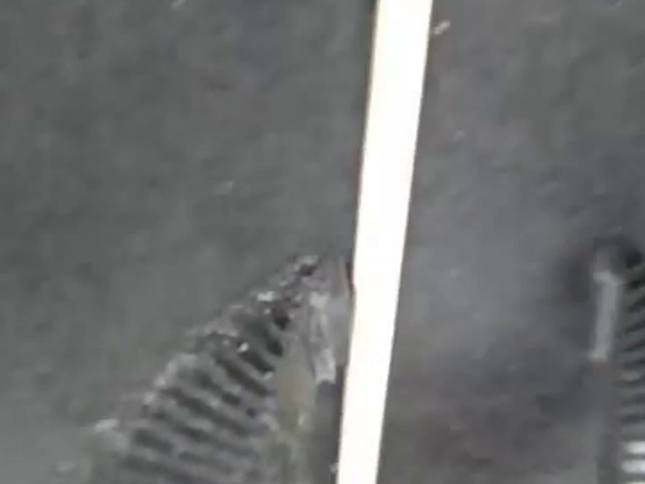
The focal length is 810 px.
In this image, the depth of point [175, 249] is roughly 11.6 cm.
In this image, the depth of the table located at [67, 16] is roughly 10.2 cm.
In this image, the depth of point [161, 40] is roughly 10.2 cm.
